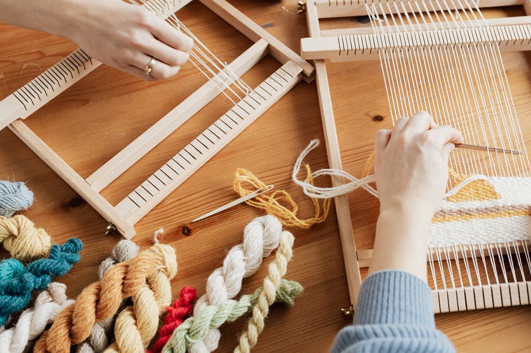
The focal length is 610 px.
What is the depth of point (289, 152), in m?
0.734
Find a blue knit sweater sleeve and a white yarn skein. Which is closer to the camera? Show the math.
Blue knit sweater sleeve: pixel (393, 317), depth ≈ 54.1 cm
White yarn skein: pixel (237, 272), depth ≈ 62.9 cm
Compare the depths: 54.1 < 62.9
Closer: blue knit sweater sleeve
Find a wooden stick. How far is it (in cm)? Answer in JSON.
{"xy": [175, 118], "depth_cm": 72.0}
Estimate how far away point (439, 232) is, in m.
0.657
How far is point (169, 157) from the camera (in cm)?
72.6
